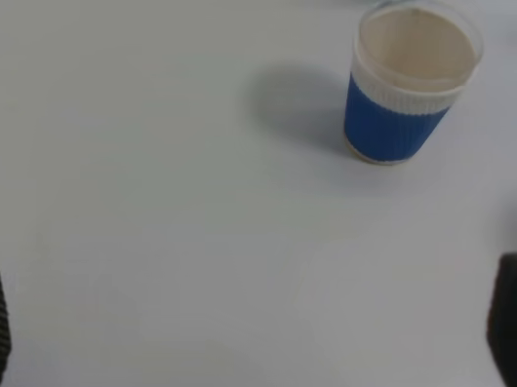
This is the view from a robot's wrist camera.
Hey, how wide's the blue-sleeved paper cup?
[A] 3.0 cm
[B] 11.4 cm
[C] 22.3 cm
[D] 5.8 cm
[D]
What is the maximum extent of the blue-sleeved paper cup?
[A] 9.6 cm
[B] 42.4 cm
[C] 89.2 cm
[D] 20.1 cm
[A]
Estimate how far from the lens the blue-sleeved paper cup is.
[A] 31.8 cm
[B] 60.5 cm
[A]
